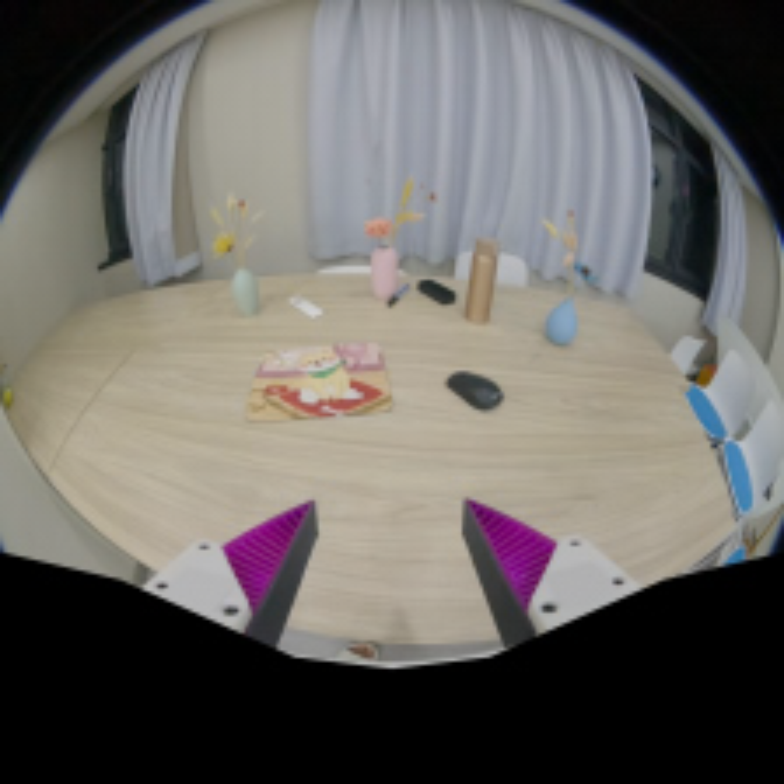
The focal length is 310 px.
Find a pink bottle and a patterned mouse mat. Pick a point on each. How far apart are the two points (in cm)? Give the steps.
Pink bottle: pixel (383, 267), depth ~ 75.8 cm
Patterned mouse mat: pixel (320, 390), depth ~ 54.0 cm
Offset across the image ~ 33.8 cm
Depth offset = 75.8 - 54.0 = 21.8 cm
Total distance = sqrt(offset across the image**2 + depth offset**2) = sqrt(33.8**2 + 21.8**2) = 40.2 cm
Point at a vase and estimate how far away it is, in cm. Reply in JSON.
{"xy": [239, 281], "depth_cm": 68.0}
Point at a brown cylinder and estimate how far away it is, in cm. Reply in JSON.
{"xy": [481, 281], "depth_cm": 67.5}
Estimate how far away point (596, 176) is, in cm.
86.0
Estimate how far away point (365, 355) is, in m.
0.625
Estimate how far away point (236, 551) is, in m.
0.097
